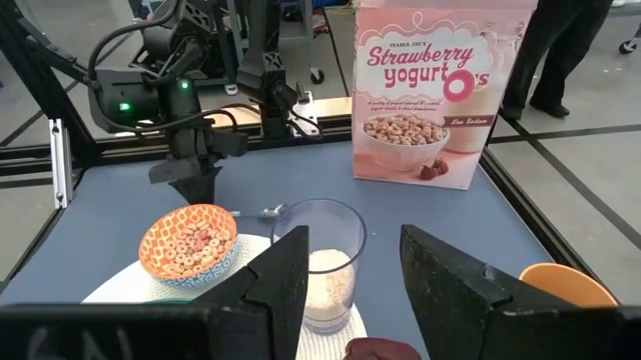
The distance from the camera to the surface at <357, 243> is 298 millimeters.
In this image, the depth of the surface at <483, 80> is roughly 401 millimeters.
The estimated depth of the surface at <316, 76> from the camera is 2734 millimeters.
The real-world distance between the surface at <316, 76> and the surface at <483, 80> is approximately 2467 millimeters.
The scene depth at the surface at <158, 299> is 395 millimeters.
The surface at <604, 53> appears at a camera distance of 2890 millimeters.
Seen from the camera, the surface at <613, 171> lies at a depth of 1737 millimeters.
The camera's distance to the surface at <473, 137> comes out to 455 millimeters.
